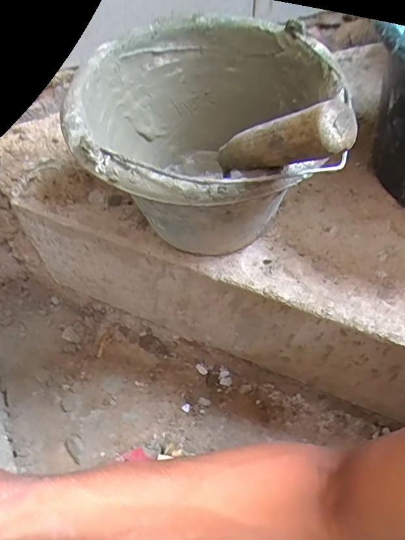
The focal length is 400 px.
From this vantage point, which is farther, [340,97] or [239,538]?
[340,97]

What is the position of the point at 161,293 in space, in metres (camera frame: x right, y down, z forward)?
(-0.056, 0.032, 0.539)

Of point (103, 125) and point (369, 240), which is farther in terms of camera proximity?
point (369, 240)

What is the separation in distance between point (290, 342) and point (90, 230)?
283mm

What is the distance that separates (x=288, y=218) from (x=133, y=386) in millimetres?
347

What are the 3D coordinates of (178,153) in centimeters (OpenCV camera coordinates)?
(-3.2, -15.3, 52.7)

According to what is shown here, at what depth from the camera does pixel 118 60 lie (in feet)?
1.37

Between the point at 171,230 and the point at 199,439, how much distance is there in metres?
0.32

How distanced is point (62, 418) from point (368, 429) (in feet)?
1.45

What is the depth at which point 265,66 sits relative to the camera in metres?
0.44

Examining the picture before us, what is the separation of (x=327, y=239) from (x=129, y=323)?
1.160 feet

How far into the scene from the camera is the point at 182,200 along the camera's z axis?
0.990ft

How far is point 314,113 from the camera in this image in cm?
24.1

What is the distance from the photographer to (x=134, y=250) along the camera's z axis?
0.48m

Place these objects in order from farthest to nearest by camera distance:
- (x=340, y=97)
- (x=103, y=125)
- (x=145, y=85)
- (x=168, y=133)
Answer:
(x=168, y=133), (x=145, y=85), (x=103, y=125), (x=340, y=97)

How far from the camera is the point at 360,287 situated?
436 millimetres

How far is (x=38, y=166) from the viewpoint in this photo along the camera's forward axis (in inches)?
21.27

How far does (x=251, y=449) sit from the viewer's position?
0.33 m

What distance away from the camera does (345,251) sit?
45.6cm

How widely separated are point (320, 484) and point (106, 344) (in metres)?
0.42

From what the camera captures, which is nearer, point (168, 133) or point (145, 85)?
point (145, 85)

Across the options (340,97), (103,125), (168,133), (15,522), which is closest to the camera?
(15,522)

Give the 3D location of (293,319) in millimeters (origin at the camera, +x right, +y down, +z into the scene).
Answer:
(102, 55, 446)
